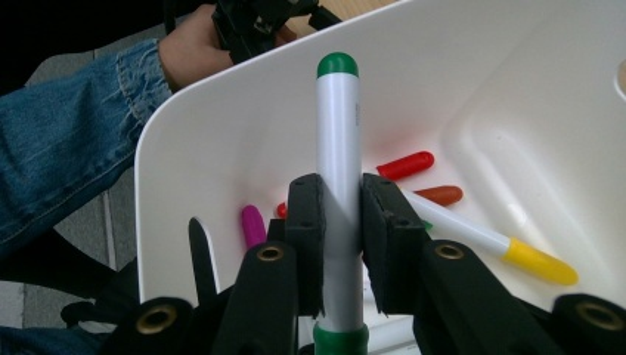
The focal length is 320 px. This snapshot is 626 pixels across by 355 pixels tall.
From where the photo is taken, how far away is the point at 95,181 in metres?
0.30

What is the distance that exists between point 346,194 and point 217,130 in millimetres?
113

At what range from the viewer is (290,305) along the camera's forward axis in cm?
5.6

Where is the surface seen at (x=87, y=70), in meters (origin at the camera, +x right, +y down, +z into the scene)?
(-0.209, -0.099, 0.296)

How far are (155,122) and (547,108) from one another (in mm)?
244

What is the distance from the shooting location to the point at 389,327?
0.22 meters

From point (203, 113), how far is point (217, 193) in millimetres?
61

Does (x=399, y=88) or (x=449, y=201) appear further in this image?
(x=449, y=201)

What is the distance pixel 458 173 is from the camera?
263 mm

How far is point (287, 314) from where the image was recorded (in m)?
0.05

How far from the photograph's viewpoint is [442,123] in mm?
259

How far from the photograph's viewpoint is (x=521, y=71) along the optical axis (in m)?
0.21

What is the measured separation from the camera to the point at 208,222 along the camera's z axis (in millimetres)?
193

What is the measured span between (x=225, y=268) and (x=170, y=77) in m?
0.21

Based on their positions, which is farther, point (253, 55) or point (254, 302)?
point (253, 55)

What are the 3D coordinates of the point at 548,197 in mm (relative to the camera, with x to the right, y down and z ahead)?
(174, 15, 235)

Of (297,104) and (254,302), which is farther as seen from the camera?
(297,104)

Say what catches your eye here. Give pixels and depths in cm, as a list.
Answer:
- yellow-capped marker [510, 250]: 21.9 cm
